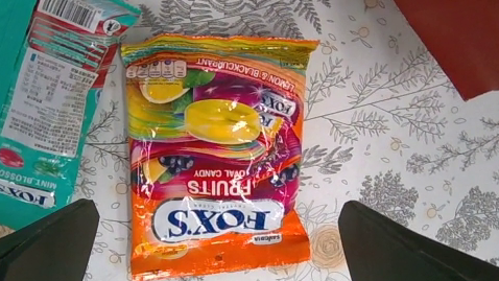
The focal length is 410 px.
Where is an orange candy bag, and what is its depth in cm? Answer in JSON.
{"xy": [216, 102], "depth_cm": 27.7}
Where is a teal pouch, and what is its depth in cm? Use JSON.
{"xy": [7, 46], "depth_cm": 25.0}
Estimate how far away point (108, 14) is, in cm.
26.0
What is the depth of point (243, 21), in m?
0.30
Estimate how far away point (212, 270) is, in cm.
30.9
